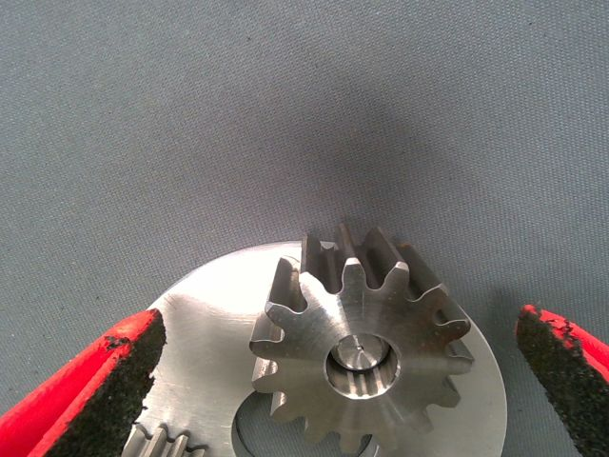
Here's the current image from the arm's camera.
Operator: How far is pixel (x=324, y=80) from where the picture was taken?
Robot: That's 4 inches.
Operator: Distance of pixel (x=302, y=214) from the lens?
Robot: Somewhere near 4 inches.
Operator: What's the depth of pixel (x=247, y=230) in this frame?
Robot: Roughly 4 inches from the viewpoint.
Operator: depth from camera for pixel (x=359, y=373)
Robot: Pixel (x=359, y=373) sits about 3 inches away.
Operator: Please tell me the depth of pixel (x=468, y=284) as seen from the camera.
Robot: 5 inches from the camera.
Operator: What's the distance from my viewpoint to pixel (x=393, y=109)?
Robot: The camera is 4 inches from pixel (x=393, y=109).
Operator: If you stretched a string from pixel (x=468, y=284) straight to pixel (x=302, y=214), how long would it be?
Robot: Close to 2 inches.
